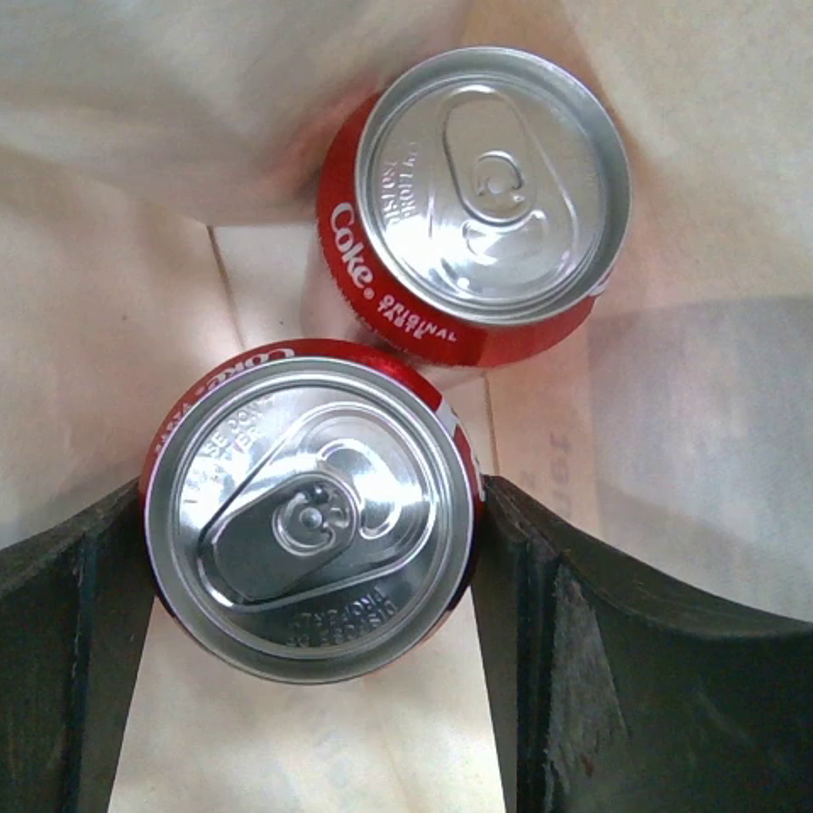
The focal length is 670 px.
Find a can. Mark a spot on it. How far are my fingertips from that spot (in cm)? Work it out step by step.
Where the fingertips would meet: at (319, 487), depth ~ 14.9 cm
Can: at (310, 483), depth ~ 11.0 cm
Ahead = object depth - fingertip depth = 11.0 - 14.9 = -3.9 cm
Right of the fingertips ~ 0.1 cm
Down from the fingertips ~ -0.5 cm
Distance = sqrt(ahead**2 + right**2 + down**2) = sqrt((-3.9)**2 + 0.1**2 + (-0.5)**2) = 3.9 cm
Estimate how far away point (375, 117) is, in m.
0.123
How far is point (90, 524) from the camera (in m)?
0.109
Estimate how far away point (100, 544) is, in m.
0.108
